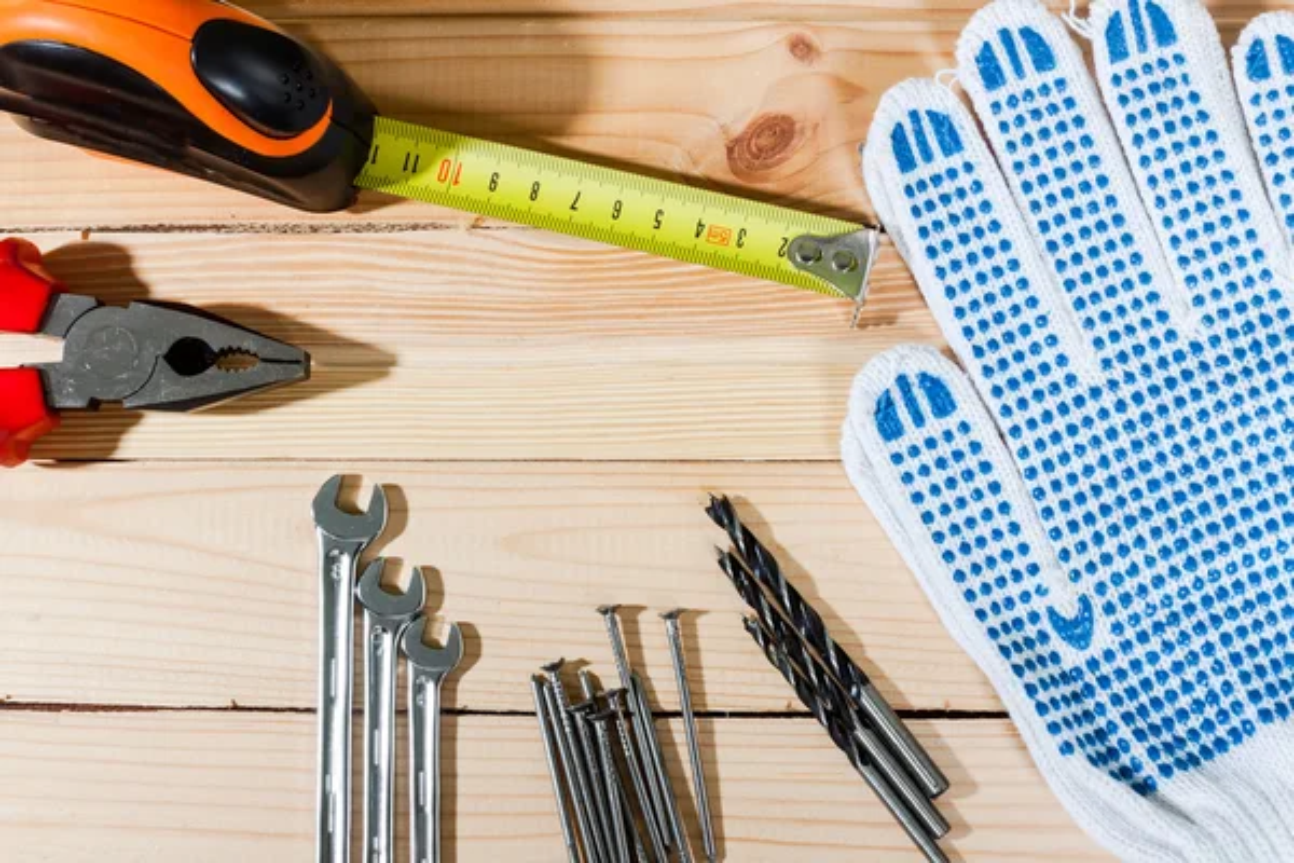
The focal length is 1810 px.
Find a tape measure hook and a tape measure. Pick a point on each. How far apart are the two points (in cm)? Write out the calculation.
Tape measure hook: pixel (840, 262), depth ≈ 42.3 cm
Tape measure: pixel (620, 208), depth ≈ 42.5 cm
Gap across the image ≈ 5.3 cm
Depth gap = 42.5 - 42.3 = 0.2 cm
Straight-line distance = √(gap across the image² + depth gap²) = √(5.3² + 0.2²) = 5.3 cm
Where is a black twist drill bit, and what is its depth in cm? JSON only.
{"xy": [829, 648], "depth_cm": 42.2}
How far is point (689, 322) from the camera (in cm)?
43.5
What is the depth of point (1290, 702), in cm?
41.5
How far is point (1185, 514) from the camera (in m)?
0.419
